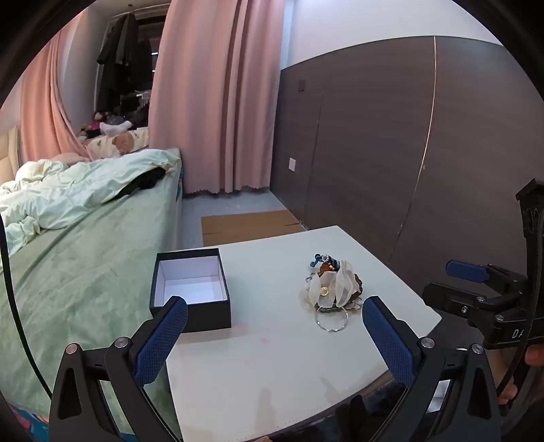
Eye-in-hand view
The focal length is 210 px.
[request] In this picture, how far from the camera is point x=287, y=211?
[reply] 164 centimetres.
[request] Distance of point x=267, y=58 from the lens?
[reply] 124 centimetres.
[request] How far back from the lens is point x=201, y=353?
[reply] 23 centimetres.
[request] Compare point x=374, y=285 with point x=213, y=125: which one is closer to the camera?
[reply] Point x=374, y=285.
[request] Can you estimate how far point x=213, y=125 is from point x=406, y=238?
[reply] 150 centimetres.
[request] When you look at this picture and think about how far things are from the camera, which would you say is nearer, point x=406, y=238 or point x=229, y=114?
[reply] Point x=406, y=238.
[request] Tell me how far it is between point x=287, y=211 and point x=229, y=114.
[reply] 91 centimetres.
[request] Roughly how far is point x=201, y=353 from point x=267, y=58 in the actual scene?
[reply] 188 centimetres.
